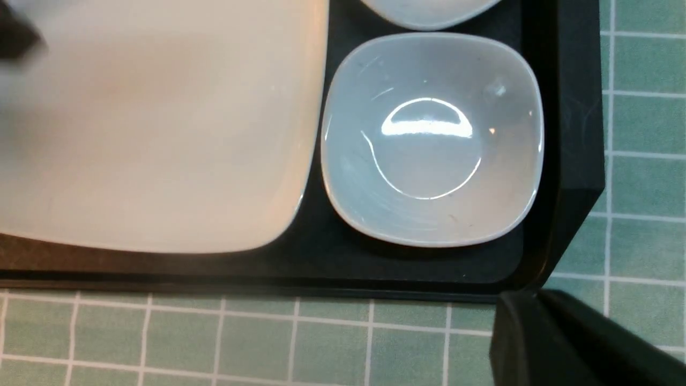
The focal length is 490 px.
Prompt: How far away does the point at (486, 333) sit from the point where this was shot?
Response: 11.8 in.

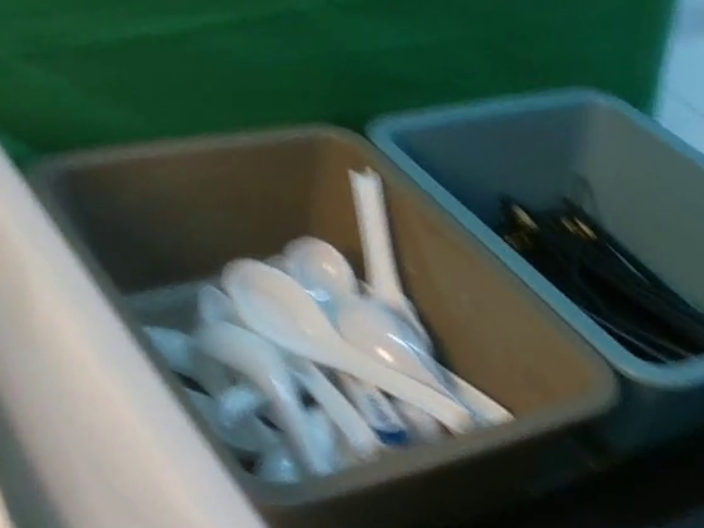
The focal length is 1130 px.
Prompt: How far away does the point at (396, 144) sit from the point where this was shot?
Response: 30.3 in.

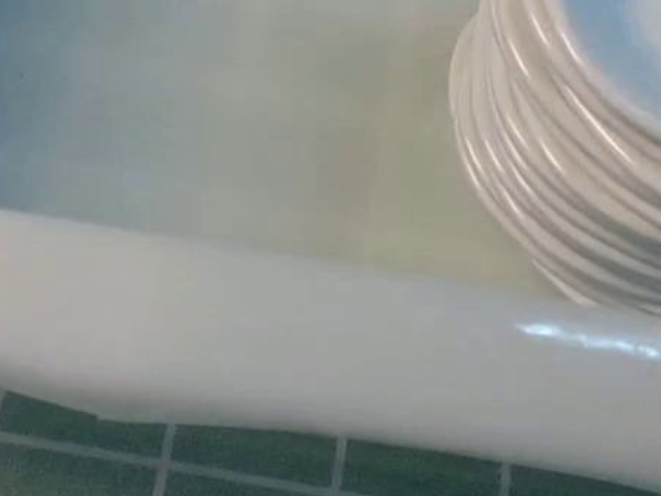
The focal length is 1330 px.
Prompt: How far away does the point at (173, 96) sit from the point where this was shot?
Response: 16.2 in.

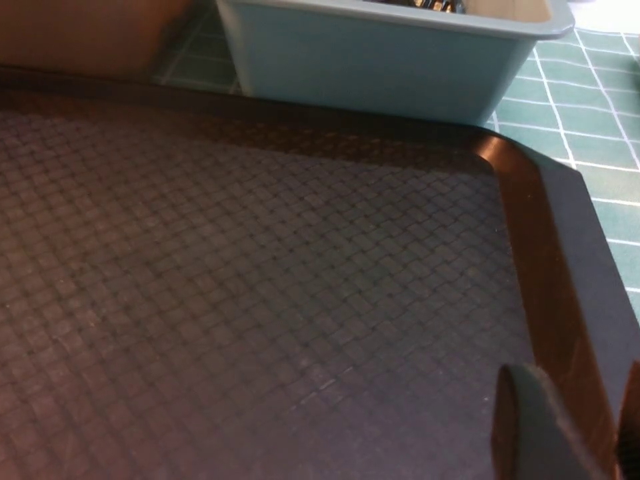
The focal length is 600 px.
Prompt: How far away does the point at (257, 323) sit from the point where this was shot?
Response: 10.9 in.

